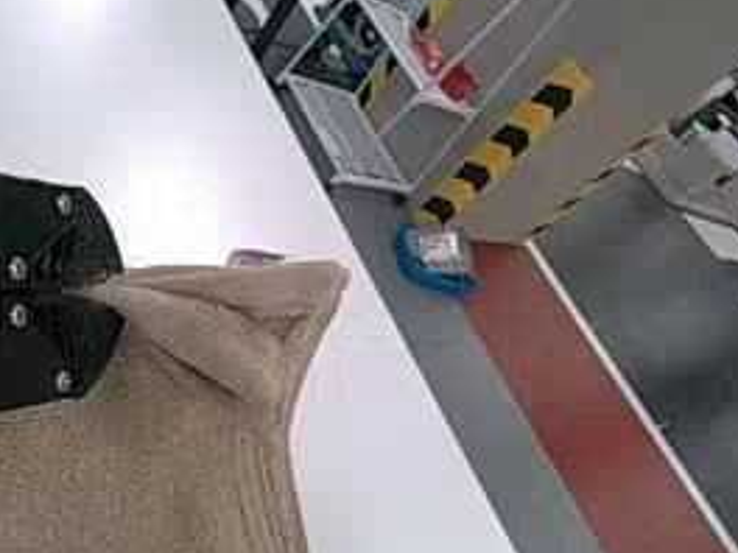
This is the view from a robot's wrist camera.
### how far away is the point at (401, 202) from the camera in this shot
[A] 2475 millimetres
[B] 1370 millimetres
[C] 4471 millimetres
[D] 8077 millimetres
A

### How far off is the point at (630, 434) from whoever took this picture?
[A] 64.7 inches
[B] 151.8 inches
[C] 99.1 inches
C

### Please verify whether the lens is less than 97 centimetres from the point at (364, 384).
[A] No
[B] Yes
B

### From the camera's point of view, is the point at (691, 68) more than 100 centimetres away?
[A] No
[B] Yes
B

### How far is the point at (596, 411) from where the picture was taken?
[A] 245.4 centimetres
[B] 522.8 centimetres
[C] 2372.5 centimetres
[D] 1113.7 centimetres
A

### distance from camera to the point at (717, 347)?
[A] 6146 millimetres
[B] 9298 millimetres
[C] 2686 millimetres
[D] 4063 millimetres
D

